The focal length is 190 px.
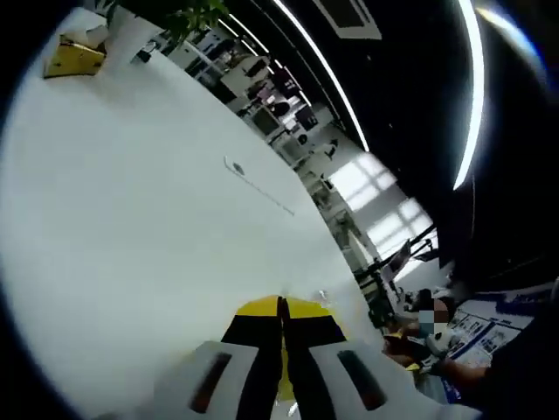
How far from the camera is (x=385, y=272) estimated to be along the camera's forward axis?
34.53 inches

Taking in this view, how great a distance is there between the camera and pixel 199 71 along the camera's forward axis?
195.1 centimetres

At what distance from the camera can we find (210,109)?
0.547m

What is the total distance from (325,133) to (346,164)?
5.228 ft

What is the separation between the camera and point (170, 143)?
26.0 centimetres

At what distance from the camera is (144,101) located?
239 mm

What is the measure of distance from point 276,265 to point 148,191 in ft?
0.794

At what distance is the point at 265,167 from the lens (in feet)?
2.224

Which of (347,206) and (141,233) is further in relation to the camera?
(347,206)

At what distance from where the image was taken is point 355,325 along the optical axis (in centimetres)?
44.4

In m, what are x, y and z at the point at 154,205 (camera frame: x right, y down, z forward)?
(-0.146, -0.006, 0.173)

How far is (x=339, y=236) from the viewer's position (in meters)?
4.749

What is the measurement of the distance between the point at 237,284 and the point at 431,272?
15.987 feet

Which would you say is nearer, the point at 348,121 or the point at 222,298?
the point at 222,298

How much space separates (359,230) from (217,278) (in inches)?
193.77

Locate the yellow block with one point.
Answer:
[284, 385]

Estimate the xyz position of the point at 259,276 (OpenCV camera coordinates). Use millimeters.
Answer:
(-35, 100, 265)

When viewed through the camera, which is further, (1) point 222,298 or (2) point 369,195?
(2) point 369,195
